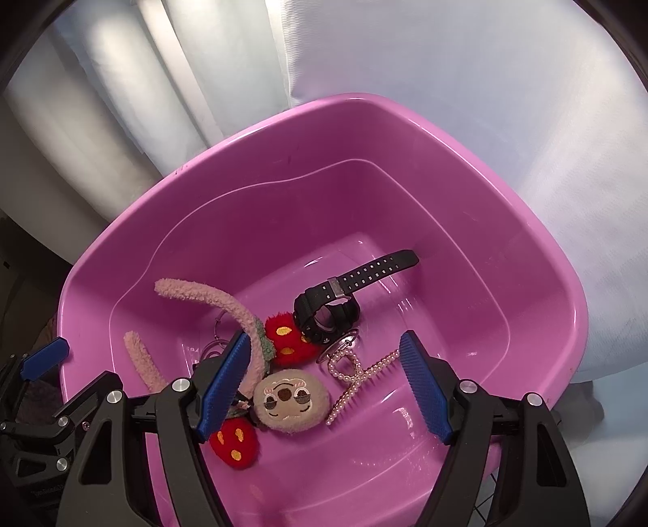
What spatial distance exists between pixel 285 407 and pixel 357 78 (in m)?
0.29

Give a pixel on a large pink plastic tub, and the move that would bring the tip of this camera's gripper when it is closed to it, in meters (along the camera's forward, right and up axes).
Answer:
(134,260), offset (0.051, -0.177, 0.052)

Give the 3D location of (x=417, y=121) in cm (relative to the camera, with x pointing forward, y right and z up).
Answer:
(14.1, 6.4, 10.8)

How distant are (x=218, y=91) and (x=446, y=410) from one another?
432mm

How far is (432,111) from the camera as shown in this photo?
6.36 inches

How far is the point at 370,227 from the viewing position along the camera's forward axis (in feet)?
0.95

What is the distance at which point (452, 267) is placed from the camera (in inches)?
7.26

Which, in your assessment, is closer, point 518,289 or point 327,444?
point 518,289

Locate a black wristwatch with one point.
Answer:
[328, 310]

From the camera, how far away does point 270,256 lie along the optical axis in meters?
0.28

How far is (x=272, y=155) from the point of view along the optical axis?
18.2 cm

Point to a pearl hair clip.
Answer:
(357,375)

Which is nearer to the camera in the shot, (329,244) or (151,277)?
(151,277)

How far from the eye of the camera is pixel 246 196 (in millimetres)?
203

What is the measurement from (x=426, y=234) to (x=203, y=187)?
189 mm

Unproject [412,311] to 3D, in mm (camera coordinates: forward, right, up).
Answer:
(272, 100, -40)

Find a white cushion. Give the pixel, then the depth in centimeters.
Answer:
(466,101), 13.8 centimeters

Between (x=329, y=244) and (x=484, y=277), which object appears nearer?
(x=484, y=277)

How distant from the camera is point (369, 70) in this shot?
140mm

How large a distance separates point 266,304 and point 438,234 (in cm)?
21.1

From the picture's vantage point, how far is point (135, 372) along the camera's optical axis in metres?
0.19
